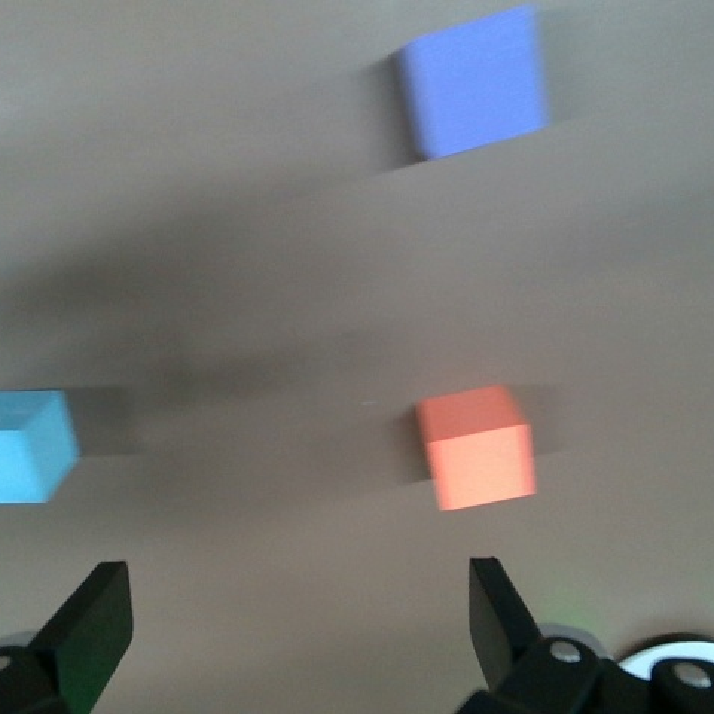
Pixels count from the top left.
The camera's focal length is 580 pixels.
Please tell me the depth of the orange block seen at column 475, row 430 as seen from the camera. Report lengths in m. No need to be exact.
The range from the camera to the orange block seen at column 475, row 430 is 0.39 metres.

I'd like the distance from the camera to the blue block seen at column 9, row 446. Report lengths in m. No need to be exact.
Looking through the camera, the blue block seen at column 9, row 446 is about 0.39 metres away.

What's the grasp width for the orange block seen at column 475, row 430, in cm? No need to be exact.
The breadth of the orange block seen at column 475, row 430 is about 7 centimetres.

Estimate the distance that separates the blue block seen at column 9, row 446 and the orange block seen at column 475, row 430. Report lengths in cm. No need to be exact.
The 3D distance between the blue block seen at column 9, row 446 and the orange block seen at column 475, row 430 comes to 31 centimetres.

